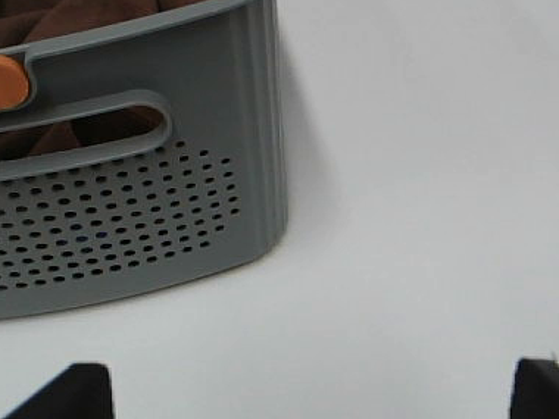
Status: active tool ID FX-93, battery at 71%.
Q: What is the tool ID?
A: FX-93
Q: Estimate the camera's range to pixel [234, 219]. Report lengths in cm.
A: About 41.6 centimetres
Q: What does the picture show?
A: A grey plastic basket with small holes holds dark brown fabric on a plain white surface, with dark gripper tips at the bottom corners.
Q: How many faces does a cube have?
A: Six faces
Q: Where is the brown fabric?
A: The brown fabric is inside the grey basket.
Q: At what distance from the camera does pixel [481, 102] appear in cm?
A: About 54.9 centimetres
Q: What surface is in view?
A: A plain white surface
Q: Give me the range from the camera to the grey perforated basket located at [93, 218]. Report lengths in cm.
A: About 38.2 centimetres
